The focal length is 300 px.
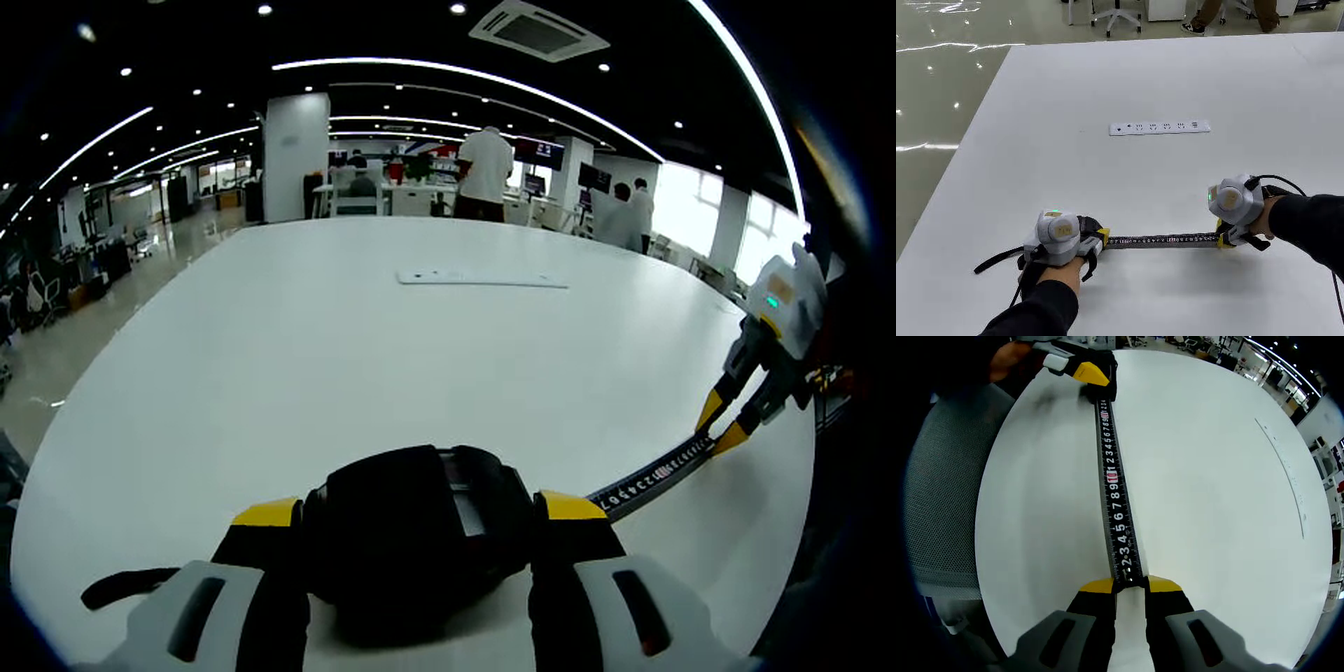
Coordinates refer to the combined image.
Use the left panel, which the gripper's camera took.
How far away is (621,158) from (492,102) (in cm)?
307.8

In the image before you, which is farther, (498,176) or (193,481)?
(498,176)

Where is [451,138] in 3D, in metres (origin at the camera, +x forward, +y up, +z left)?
(5.215, 4.719, -0.399)

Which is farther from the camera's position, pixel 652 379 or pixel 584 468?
pixel 652 379

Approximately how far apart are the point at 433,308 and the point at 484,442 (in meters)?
0.193

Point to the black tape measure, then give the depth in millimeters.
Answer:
[420, 539], 65 millimeters

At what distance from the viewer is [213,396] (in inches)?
7.55

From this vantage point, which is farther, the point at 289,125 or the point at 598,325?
the point at 289,125

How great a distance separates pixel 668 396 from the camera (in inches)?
9.70

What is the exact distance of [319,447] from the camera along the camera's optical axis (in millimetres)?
173

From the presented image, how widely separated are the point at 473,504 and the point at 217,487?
162mm

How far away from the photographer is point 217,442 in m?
0.159

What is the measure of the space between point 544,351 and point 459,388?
115 millimetres

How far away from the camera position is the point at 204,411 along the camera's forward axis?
0.583ft

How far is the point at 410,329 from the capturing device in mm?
300

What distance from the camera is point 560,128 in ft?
14.747

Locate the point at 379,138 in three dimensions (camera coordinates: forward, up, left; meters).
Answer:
(5.202, 4.775, 1.203)

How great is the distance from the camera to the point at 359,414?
201mm
